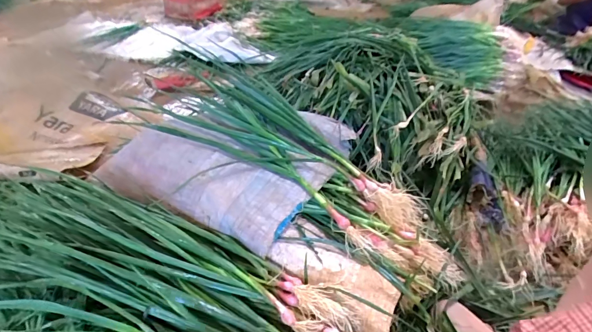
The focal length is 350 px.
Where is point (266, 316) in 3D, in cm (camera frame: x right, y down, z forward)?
(-4.0, 20.4, 46.9)

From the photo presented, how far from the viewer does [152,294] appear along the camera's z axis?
0.436m

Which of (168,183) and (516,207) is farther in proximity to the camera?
(516,207)

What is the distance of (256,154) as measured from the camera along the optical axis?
2.008 ft

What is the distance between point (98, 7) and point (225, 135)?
2.125m

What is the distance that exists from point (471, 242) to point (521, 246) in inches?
3.45

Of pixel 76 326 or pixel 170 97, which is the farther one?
pixel 170 97

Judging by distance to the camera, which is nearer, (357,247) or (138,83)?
(357,247)

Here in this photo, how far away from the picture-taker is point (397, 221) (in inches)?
24.01

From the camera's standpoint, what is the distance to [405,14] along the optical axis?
1578 mm

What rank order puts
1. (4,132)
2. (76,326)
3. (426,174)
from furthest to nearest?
(4,132) > (426,174) > (76,326)

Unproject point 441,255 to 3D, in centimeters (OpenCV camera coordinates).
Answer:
(23.8, 14.7, 56.5)

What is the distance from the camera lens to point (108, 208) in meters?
0.520

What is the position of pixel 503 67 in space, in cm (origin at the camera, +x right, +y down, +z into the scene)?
(76.7, -36.6, 128.0)

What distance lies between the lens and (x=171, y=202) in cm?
59.7

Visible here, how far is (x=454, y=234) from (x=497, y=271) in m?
0.100

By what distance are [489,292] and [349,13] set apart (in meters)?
1.964

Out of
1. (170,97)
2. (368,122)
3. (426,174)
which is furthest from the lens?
(170,97)

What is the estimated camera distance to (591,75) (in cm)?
125.7

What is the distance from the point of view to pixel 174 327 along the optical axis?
42.9 centimetres

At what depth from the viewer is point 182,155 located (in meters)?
0.613

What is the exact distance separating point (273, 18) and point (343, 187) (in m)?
1.512

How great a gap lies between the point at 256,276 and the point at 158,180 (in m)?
0.267
